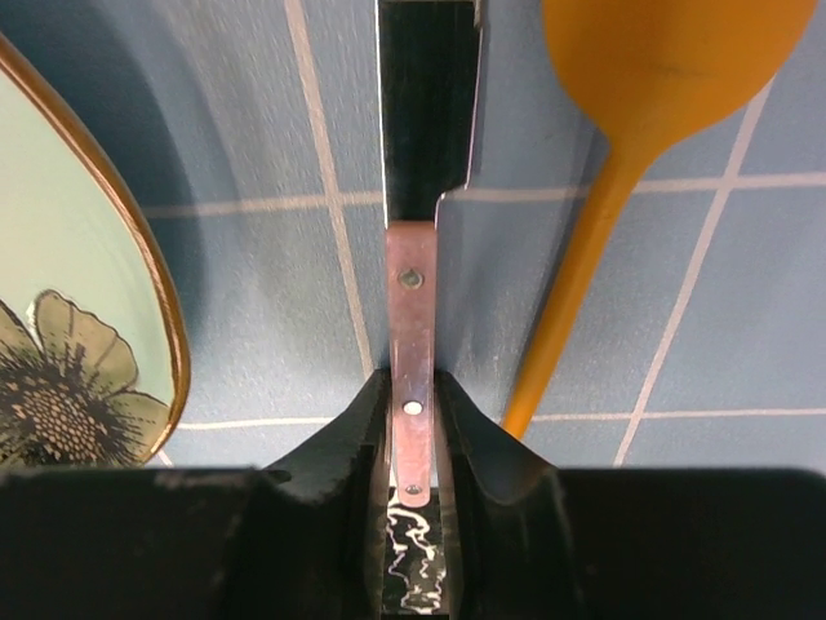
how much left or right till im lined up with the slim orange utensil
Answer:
39 mm right.
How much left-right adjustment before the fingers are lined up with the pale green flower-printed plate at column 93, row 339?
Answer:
79 mm left.
